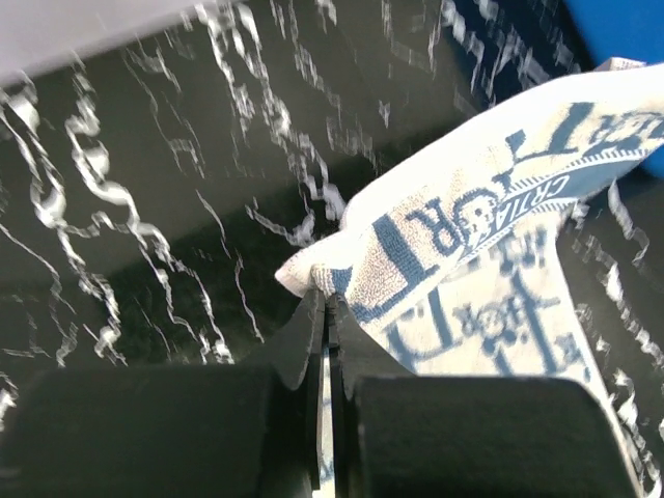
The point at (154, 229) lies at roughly 29.9 cm from the camera.
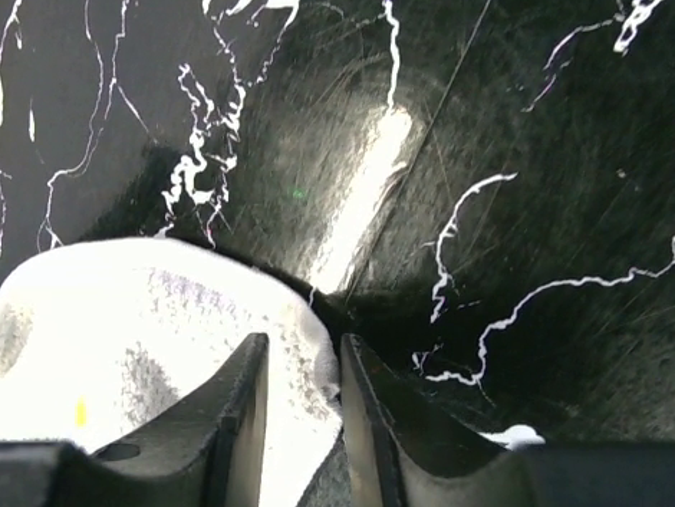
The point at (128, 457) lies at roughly 6.9 cm from the camera.
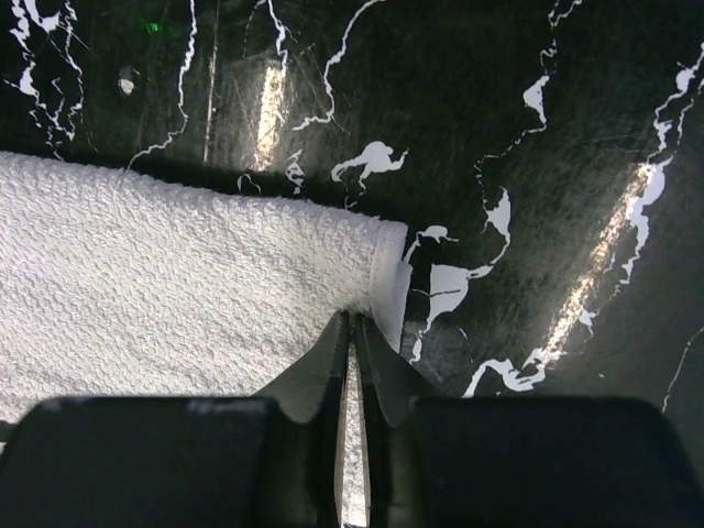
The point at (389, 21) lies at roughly 11.4 cm from the camera.
